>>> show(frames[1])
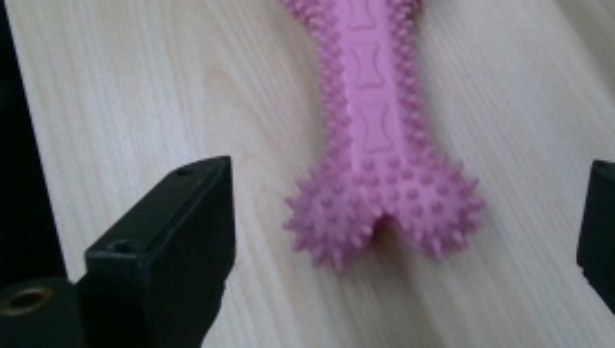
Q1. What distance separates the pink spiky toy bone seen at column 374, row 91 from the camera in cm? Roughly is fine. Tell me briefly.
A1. It's roughly 15cm from the lens.

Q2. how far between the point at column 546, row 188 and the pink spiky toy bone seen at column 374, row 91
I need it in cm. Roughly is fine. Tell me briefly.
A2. Best guess: 7cm.

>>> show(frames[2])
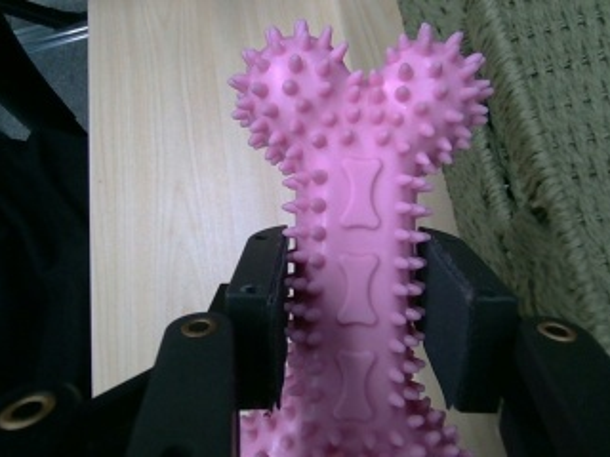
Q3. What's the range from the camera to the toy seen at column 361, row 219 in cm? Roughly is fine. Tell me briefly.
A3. It's 7cm away.

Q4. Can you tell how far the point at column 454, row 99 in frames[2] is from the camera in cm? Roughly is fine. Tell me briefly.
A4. It's 8cm away.

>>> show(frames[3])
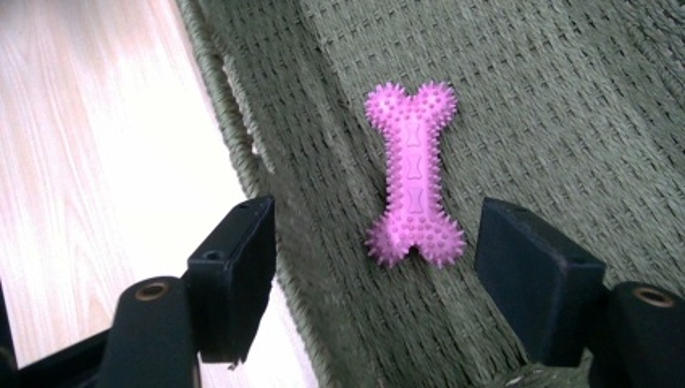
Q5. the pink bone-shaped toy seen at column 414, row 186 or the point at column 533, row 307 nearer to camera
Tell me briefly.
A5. It's the point at column 533, row 307.

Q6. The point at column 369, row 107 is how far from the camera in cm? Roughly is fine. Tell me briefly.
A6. About 23cm from the camera.

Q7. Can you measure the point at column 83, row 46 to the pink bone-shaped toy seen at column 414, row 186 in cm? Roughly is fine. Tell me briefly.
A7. Estimated: 32cm.

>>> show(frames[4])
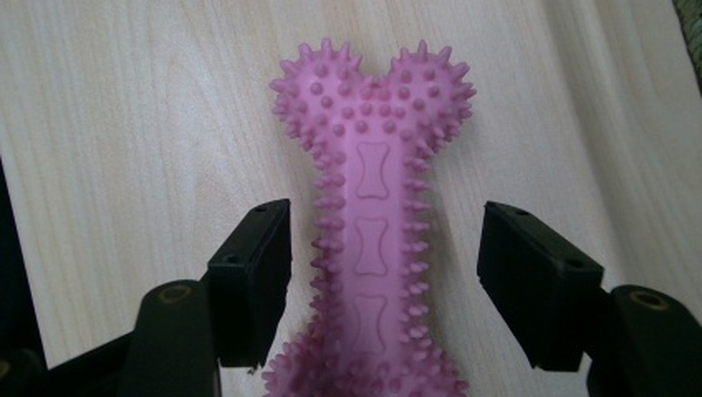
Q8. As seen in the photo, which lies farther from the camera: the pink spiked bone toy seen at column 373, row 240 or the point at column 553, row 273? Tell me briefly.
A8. It's the pink spiked bone toy seen at column 373, row 240.

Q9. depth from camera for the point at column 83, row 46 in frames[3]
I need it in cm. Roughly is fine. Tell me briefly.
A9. The depth is 31cm.

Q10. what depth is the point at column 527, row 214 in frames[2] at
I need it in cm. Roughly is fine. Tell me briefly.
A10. 15cm.

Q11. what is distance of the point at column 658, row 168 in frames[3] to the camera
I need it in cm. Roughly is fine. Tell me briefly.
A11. Approximately 22cm.

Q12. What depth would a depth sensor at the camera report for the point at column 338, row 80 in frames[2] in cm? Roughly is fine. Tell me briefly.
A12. I'd say 8cm.

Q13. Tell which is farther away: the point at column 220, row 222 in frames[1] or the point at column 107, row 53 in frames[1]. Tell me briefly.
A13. I think the point at column 107, row 53 in frames[1].

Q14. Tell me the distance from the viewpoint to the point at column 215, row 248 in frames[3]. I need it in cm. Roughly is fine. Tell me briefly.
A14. It's about 7cm away.

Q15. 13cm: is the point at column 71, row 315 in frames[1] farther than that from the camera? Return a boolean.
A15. false

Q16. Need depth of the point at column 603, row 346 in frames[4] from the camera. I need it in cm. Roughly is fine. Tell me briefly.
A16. Its depth is about 6cm.

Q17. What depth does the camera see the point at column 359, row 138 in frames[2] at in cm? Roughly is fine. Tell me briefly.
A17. Close to 8cm.

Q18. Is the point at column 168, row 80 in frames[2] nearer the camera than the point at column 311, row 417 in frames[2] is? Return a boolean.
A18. false

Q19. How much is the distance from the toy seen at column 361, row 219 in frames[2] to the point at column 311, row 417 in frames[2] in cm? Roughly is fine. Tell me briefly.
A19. About 4cm.

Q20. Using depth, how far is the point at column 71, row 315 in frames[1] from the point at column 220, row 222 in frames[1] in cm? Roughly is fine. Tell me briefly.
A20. roughly 3cm

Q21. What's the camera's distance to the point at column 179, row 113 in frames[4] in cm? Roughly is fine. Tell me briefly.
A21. 13cm, roughly.

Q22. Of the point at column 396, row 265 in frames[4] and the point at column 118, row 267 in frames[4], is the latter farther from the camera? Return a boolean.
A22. true

